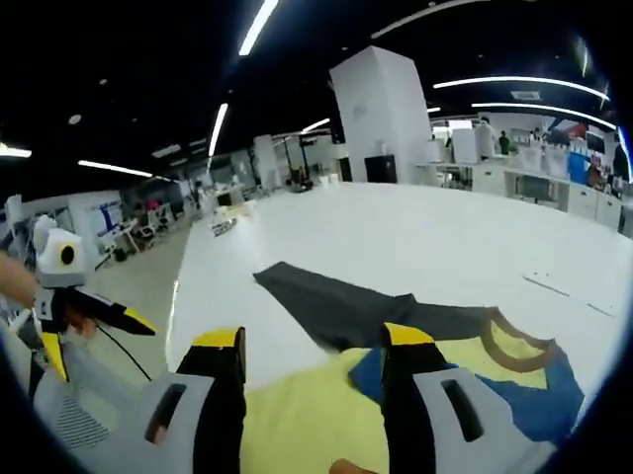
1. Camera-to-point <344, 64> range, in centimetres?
242.4cm
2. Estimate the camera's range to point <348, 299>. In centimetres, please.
33.5cm
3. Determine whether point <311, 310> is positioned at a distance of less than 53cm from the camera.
yes
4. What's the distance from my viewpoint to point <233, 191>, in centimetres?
526.8cm
